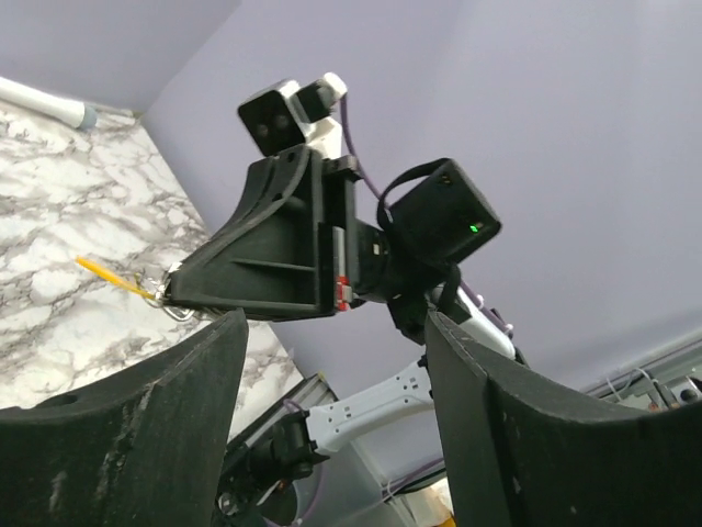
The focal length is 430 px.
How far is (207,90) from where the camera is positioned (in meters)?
0.970

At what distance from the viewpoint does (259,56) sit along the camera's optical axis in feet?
2.999

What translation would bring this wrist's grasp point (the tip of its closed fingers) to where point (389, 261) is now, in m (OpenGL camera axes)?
(0.033, 0.024, -0.168)

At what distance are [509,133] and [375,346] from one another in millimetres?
501

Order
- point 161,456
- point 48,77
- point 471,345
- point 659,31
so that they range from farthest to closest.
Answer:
point 48,77 > point 659,31 > point 471,345 > point 161,456

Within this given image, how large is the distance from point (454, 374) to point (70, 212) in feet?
2.533

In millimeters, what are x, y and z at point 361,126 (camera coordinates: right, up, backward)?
(15, 285, -863)

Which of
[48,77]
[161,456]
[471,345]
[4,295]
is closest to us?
[161,456]

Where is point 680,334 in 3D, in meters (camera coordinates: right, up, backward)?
(0.562, -0.113, -0.730)

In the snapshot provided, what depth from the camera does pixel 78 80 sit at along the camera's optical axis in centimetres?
83.3

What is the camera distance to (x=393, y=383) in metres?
0.606

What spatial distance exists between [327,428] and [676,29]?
81.4 cm

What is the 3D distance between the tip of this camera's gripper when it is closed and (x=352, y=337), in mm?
811

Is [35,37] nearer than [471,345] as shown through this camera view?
No

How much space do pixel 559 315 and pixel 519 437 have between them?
0.809 m

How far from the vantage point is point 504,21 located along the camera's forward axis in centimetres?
74.6

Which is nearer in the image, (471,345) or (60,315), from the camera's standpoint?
(471,345)

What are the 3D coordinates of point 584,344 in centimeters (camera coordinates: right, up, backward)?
(42.4, -13.9, -78.5)

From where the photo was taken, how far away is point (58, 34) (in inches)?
28.53

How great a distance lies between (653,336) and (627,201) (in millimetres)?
241

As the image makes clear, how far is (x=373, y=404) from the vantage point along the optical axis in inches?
23.76

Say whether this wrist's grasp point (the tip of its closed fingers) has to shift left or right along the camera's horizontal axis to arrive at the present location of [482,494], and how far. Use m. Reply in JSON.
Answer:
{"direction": "right", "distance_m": 0.032}

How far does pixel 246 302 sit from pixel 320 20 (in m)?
0.827

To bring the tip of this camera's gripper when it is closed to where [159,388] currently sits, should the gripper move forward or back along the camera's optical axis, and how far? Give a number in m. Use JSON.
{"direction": "back", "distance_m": 0.065}

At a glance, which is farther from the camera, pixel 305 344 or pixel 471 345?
pixel 305 344

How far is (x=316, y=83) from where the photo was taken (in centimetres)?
28.0

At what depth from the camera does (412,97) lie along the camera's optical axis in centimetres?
81.9
